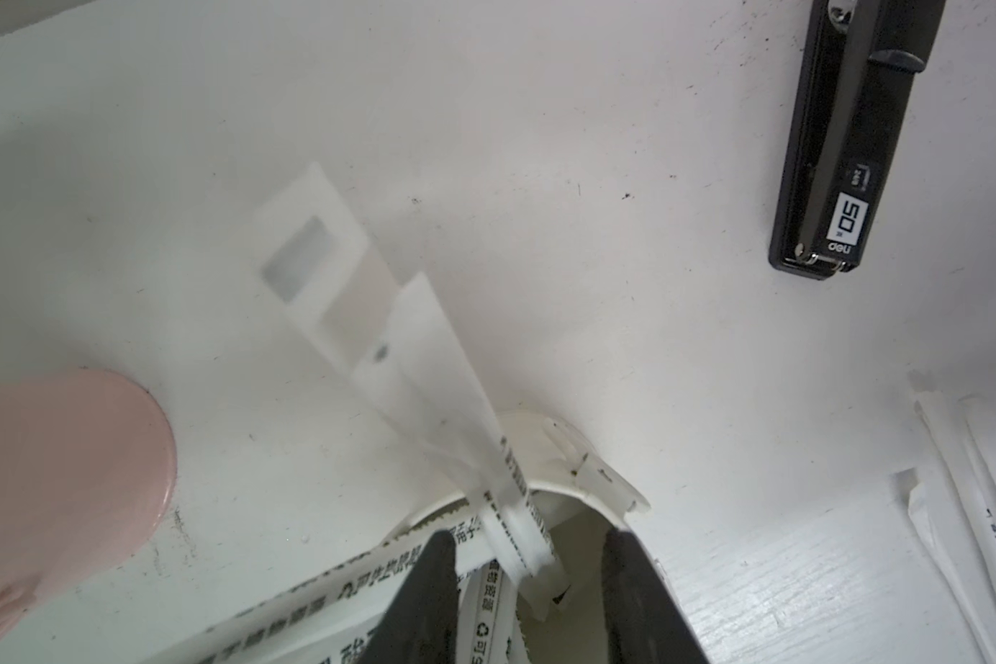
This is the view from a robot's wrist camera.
Left/right offset of the pink pen cup located at (8, 477) with respect to the end effector (millimeters)?
Answer: 184 left
how far ahead along the gripper direction is the pink pen cup located at (8, 477)
In millimeters, please. Just the number.
Answer: 58
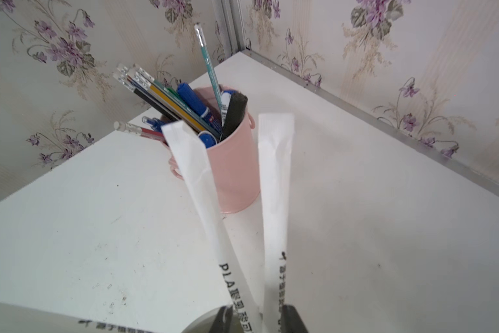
Left/right offset of the pink cup located at (231, 168) with respect to the end effector (millimeters)?
Answer: 23 left
how far ahead along the gripper direction is the pink cup located at (231, 168)
In millimeters, please. Just the number.
Answer: 150
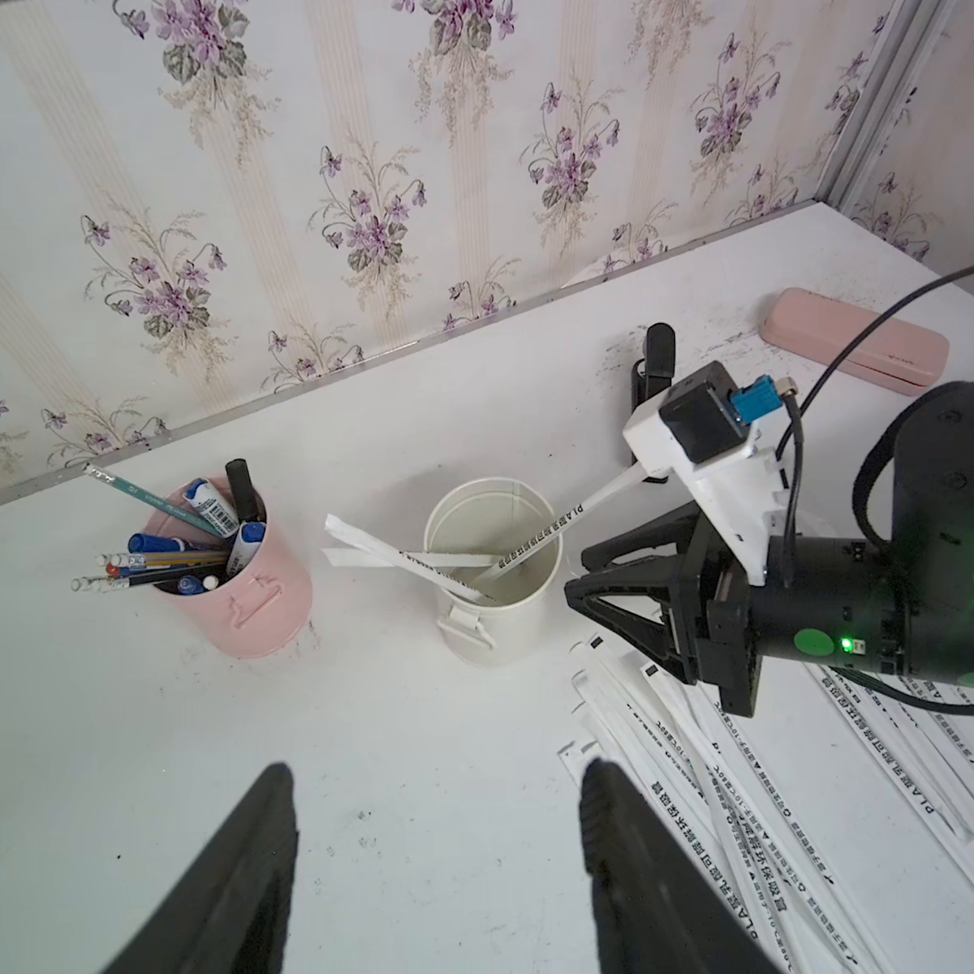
Left/right offset of the pink cup located at (261, 589) with respect to the end effector (millimeters)?
Answer: 134 left
how far ahead along the gripper direction is the pink cup located at (261, 589)
In millimeters, please. Just the number.
Answer: 251
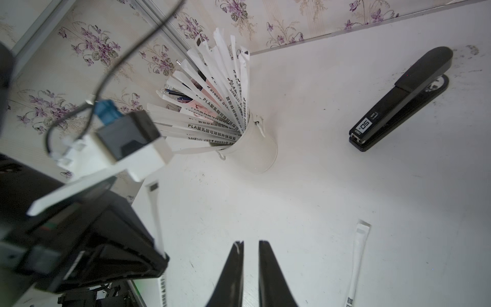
Left/right offset of the storage container located at (255, 148) with respect to the end effector (millimeters)?
Answer: 12 right
how far ahead along the gripper direction is the storage container located at (255, 148)
In millimeters, please. Just the number.
Answer: 206
